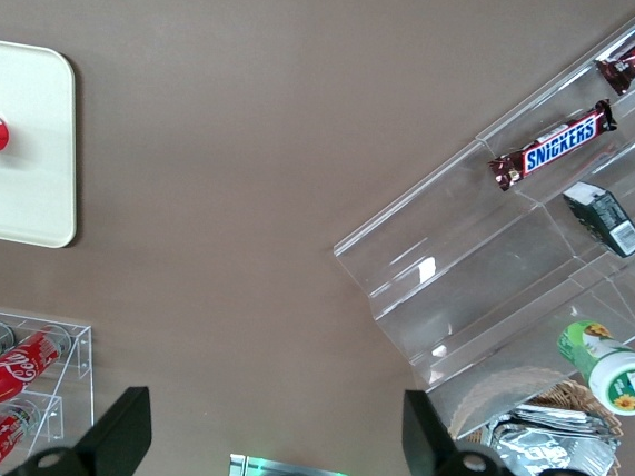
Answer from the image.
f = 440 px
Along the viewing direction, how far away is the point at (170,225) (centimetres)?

60.6 centimetres

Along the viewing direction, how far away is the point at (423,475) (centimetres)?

11.4 centimetres

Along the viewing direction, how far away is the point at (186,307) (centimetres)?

64.5 centimetres

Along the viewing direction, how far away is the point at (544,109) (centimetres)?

53.3 centimetres

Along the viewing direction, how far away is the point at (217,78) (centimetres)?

54.5 centimetres

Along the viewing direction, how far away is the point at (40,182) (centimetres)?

59.9 centimetres

